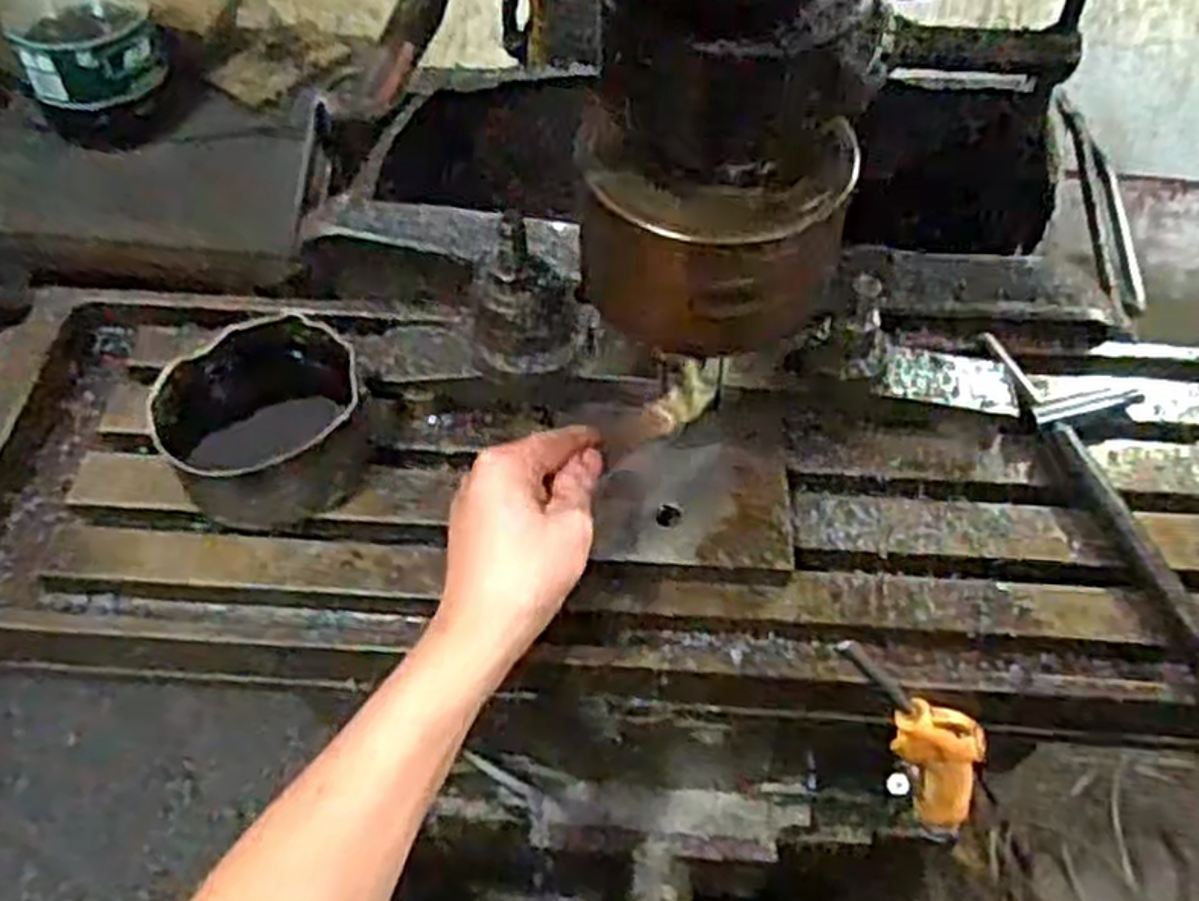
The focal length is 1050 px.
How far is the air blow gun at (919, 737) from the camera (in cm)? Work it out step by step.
Edges: (850, 640), (944, 834)
Real span ≈ 10.9 cm
Span in the image = √((944 − 850)² + (834 − 640)²) = 216 px
Distance from the camera = focal length × real span / span in the image = 1050 × 10.9 / 216 = 53.0 cm
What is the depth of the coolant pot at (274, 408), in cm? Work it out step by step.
Edges: (147, 426), (375, 427)
Real span ≈ 12.5 cm
Span in the image = √((375 − 147)² + (427 − 426)²) = 228 px
Distance from the camera = focal length × real span / span in the image = 1050 × 12.5 / 228 = 57.6 cm
